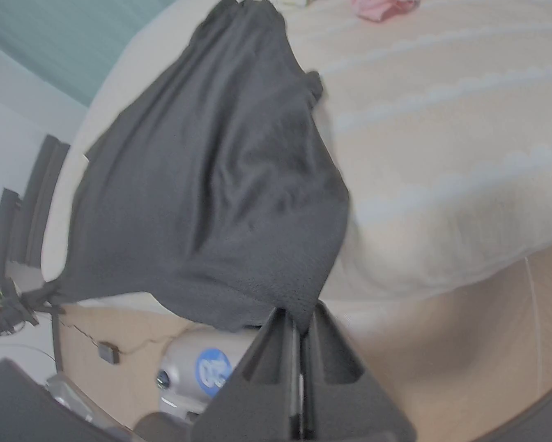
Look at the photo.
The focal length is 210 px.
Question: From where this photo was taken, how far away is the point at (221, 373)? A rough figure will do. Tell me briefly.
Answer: 35 cm or so.

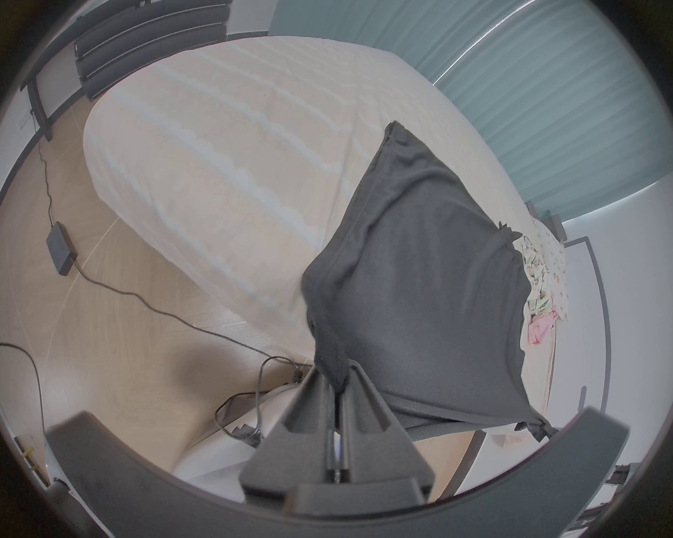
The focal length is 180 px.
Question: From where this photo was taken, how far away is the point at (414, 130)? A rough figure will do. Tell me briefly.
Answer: 31 cm or so.

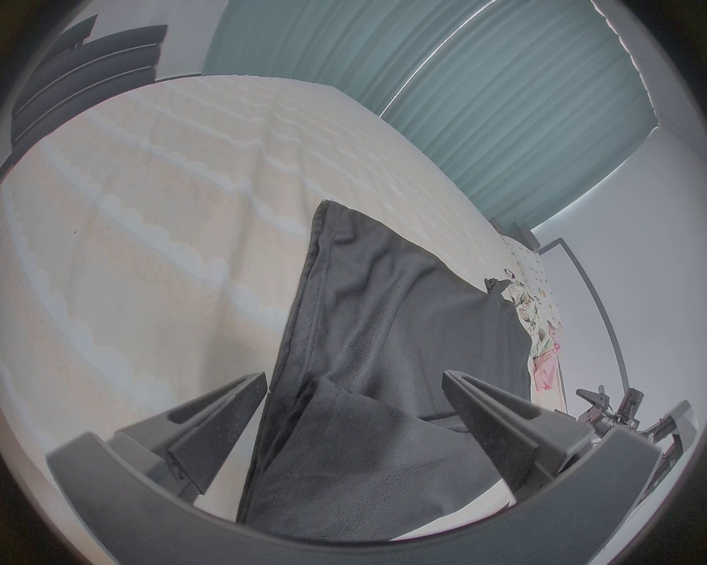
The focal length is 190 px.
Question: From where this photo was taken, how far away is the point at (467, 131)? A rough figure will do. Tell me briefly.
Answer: 104 cm or so.

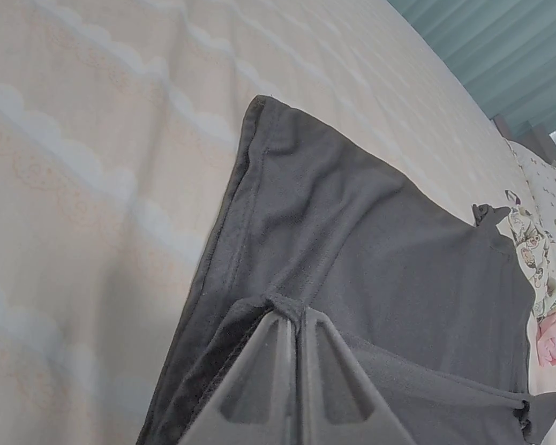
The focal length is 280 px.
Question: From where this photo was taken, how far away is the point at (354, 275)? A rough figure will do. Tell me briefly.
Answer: 20 cm or so.

